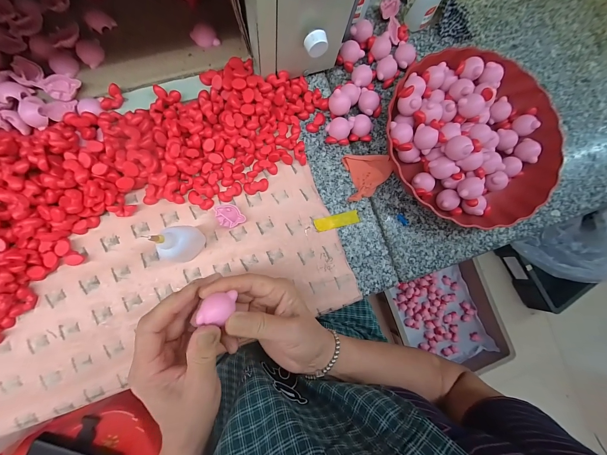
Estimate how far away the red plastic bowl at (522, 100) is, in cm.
35.1
